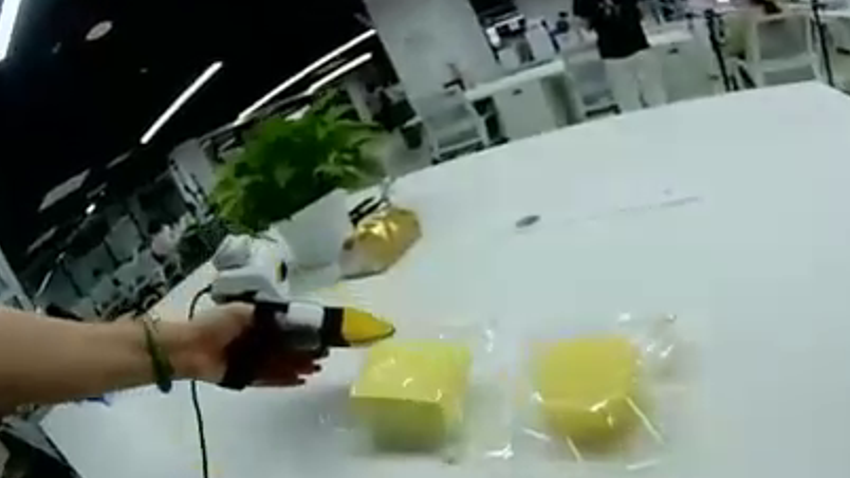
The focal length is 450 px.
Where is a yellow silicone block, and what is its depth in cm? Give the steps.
Position in the image: (409, 392)
Endpoints: (352, 395), (464, 395)
Size in pixels = 464 − 352 = 112 px
Real size ≈ 9.4 cm
Distance from the camera = focal length × real size ÷ size in pixels = 450 × 9.4 ÷ 112 = 37.8 cm
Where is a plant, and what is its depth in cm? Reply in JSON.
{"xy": [309, 155], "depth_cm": 79.5}
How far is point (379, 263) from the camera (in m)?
0.723
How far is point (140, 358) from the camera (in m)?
0.337
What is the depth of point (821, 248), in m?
0.313
